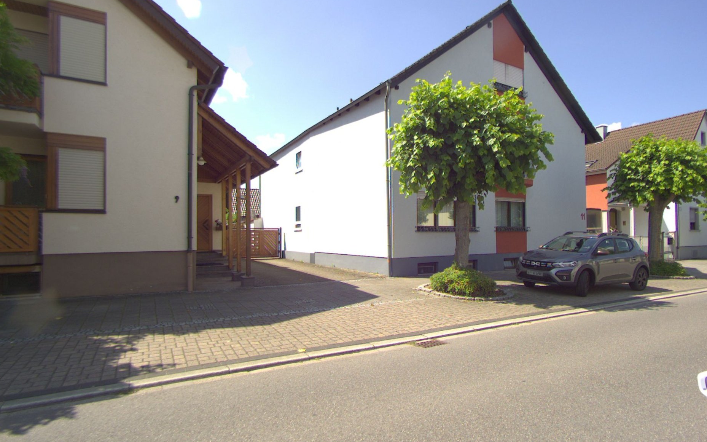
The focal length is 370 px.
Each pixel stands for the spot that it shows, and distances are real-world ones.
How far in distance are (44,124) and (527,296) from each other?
36.8 ft

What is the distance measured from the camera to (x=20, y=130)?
8.64 metres

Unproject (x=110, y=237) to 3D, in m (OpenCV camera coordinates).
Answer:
(-5.53, 0.36, 8.51)

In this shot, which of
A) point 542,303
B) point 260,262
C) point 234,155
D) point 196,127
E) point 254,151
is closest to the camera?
point 542,303

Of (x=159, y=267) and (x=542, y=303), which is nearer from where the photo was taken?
(x=542, y=303)

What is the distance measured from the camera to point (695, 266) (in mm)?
16388

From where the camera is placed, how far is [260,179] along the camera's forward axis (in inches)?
1010

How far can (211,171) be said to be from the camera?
1435 centimetres

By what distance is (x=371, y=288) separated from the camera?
371 inches

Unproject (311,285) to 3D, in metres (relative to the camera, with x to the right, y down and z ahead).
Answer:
(-1.08, 1.60, 9.66)

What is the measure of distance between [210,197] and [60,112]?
20.8ft

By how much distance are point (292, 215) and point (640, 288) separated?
14.6 meters

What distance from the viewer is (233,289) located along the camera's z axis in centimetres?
885

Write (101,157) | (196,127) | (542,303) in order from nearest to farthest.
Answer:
1. (542,303)
2. (101,157)
3. (196,127)

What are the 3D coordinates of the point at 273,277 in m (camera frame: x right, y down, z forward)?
(-2.36, 1.60, 10.97)

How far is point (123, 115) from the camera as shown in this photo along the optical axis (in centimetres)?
872

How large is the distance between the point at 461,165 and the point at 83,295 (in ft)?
29.1

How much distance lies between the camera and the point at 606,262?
10.00m

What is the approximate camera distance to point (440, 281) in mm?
9428

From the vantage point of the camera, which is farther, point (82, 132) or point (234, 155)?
point (234, 155)

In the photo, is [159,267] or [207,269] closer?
[159,267]

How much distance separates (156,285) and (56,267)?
198cm

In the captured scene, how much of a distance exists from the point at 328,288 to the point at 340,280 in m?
1.07
